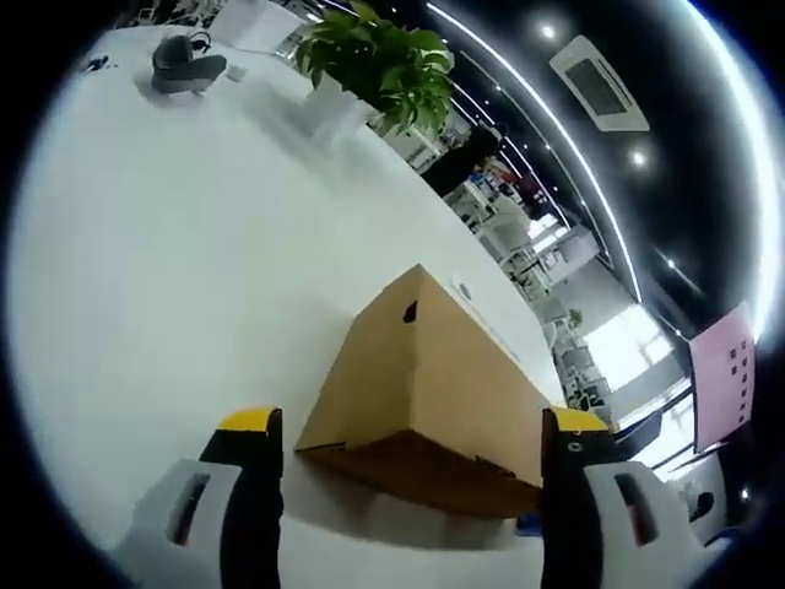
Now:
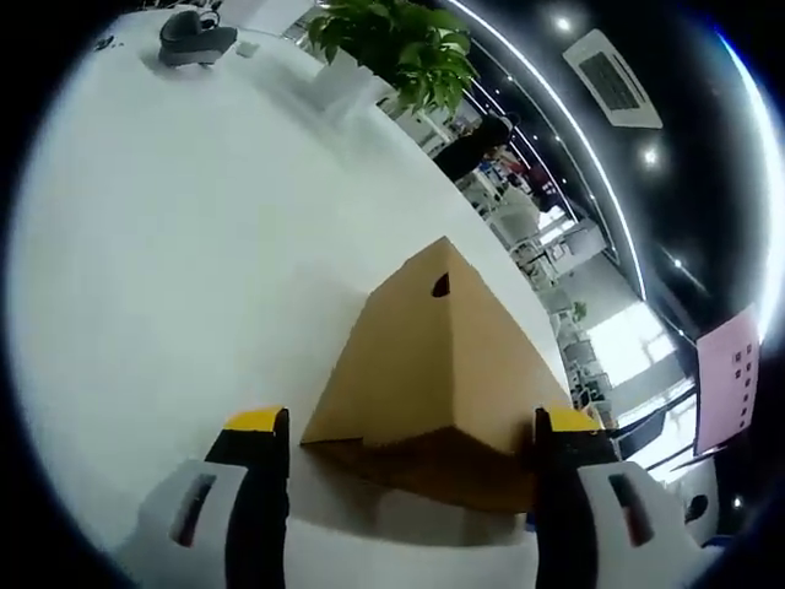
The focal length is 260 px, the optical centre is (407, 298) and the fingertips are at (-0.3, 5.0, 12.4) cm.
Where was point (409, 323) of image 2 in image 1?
[381, 345]
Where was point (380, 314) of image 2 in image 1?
[362, 338]
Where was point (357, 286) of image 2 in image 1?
[344, 308]
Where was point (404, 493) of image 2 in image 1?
[387, 497]
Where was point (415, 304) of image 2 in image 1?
[389, 329]
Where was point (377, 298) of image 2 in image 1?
[360, 322]
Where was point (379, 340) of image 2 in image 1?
[358, 359]
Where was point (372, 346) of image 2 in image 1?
[353, 365]
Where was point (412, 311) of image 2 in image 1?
[387, 335]
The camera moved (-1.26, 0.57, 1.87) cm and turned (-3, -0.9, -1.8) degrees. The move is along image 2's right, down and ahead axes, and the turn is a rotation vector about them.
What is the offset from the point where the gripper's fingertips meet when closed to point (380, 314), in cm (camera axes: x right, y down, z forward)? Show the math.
Match in image 1: (362, 338)
Lens distortion: too large to triangulate
Depth by eye: about 17.6 cm
Right of the camera = (x - centre x) * depth / focal length = (380 - 407) * 17.6 / 260 = -1.8 cm
Down from the camera = (y - centre y) * depth / focal length = (314 - 298) * 17.6 / 260 = 1.1 cm
Offset = (right, down, depth) - fingertips = (-1.8, 1.1, 17.6) - (-0.3, 5.0, 12.4) = (-1.5, -3.9, 5.2) cm
Between the fingers? no
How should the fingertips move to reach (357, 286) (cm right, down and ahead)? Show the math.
Match in image 1: (344, 308)
Lens distortion: small
With the camera's turn undone = (344, 308) rotated by (3, 0.9, 1.8) degrees = (348, 292)
Parallax in x = 348 - 357 = -9 px, too small to triangulate
Depth by eye: about 23.2 cm
Right of the camera = (x - centre x) * depth / focal length = (357 - 407) * 23.2 / 260 = -4.5 cm
Down from the camera = (y - centre y) * depth / focal length = (286 - 298) * 23.2 / 260 = -1.1 cm
Offset = (right, down, depth) - fingertips = (-4.5, -1.1, 23.2) - (-0.3, 5.0, 12.4) = (-4.2, -6.1, 10.8) cm
Between the fingers? no
